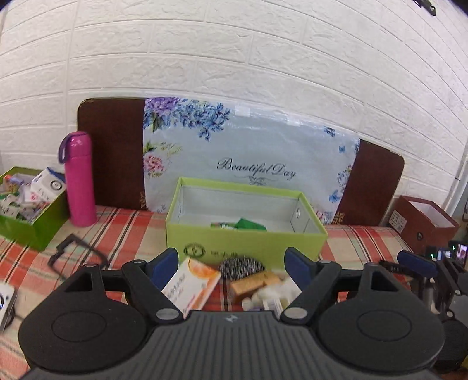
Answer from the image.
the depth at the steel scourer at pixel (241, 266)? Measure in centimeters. 34.1
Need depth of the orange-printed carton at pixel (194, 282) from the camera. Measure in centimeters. 31.5
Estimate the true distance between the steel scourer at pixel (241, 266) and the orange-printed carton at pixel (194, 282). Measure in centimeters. 8.0
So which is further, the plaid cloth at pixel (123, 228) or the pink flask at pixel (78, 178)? plaid cloth
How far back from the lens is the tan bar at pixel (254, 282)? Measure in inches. 12.7
